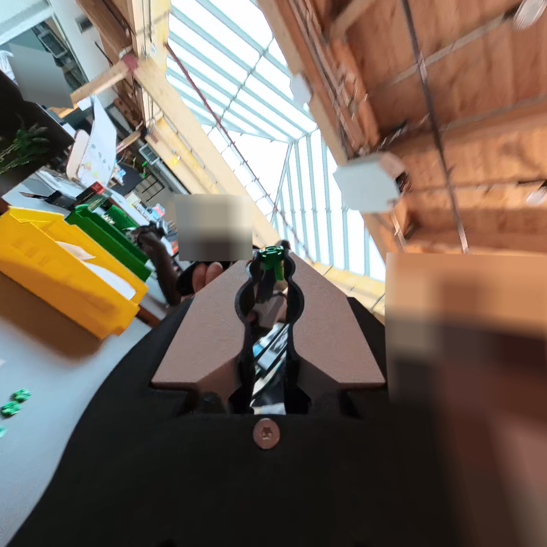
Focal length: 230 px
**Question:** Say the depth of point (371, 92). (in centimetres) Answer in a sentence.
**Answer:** From the viewpoint of this photo, point (371, 92) is 247 cm away.

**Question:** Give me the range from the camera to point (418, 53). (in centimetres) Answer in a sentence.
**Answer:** As far as I can tell, point (418, 53) is 157 cm from the camera.

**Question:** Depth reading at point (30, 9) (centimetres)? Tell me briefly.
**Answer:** The distance between the lens and point (30, 9) is 424 cm.

